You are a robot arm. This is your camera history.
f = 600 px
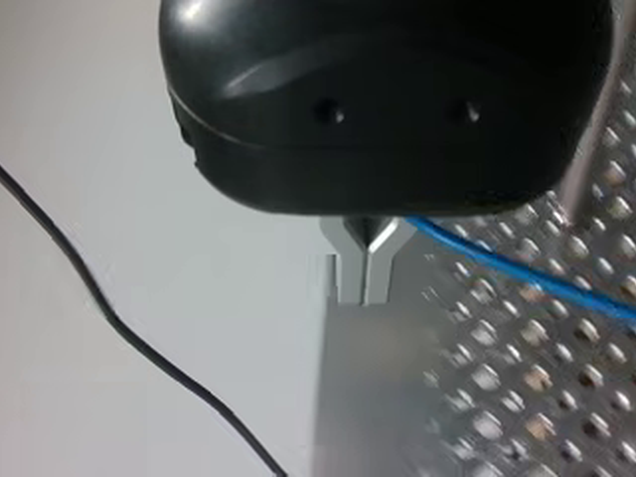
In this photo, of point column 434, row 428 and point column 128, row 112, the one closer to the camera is point column 434, row 428.
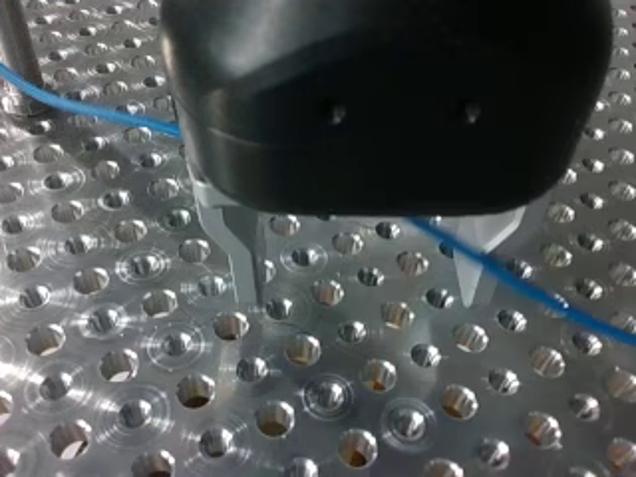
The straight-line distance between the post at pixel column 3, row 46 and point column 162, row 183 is 6.4 cm.
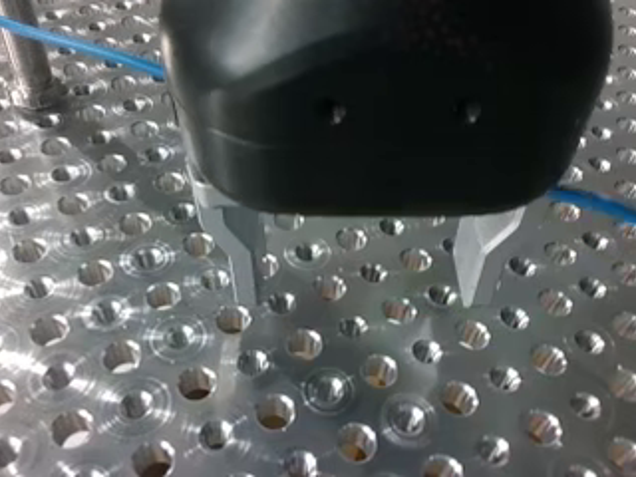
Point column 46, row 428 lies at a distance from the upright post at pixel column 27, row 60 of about 12.2 cm.
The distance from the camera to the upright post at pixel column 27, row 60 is 19.7 cm.
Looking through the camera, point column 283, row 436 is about 13.7 cm away.
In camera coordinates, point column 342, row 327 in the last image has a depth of 16.0 cm.
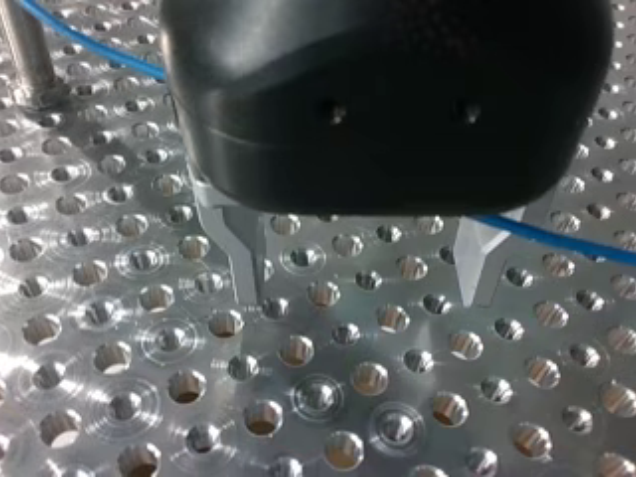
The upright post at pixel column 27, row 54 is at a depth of 19.6 cm.
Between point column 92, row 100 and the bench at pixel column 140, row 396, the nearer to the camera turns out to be the bench at pixel column 140, row 396.
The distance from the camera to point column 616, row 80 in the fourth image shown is 25.6 cm.
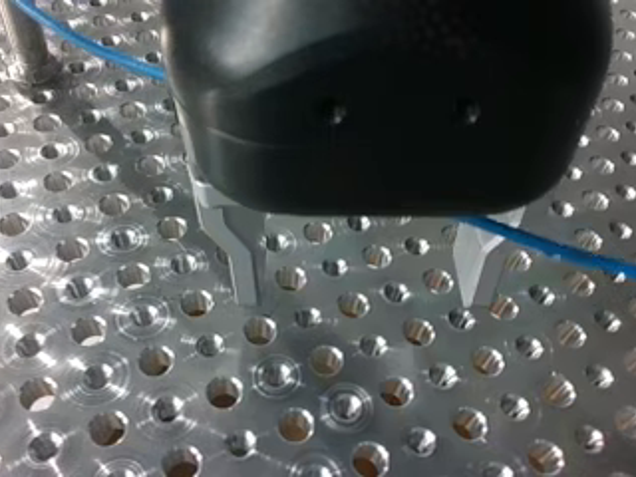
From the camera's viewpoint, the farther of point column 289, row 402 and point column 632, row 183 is point column 632, row 183.
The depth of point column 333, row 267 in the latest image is 18.4 cm.
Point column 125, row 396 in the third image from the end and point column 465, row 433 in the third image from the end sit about 8.0 cm from each other.
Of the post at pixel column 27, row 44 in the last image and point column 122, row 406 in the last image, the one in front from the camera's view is point column 122, row 406 in the last image.
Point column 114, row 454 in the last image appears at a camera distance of 14.1 cm.
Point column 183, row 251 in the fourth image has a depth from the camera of 17.4 cm.
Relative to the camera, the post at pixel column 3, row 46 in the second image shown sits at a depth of 19.0 cm.
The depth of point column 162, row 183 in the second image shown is 19.2 cm.
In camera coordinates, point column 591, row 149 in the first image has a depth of 29.4 cm.
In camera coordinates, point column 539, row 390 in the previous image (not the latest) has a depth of 15.2 cm.
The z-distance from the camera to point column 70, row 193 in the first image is 38.5 cm.
